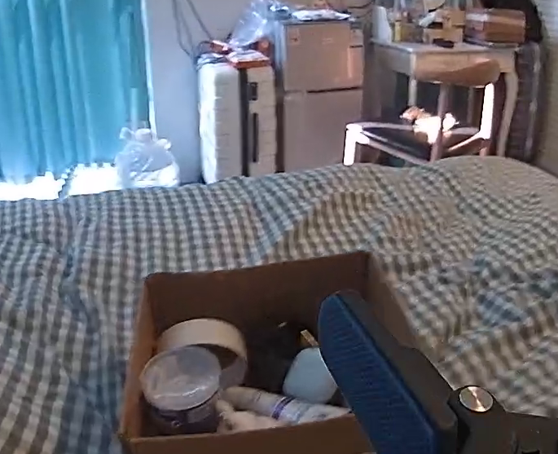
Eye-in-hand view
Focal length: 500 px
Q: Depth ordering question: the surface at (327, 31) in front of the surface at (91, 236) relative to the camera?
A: no
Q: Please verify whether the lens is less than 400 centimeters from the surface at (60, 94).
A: yes
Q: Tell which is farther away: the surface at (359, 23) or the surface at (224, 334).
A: the surface at (359, 23)
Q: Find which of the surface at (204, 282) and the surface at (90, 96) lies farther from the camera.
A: the surface at (90, 96)
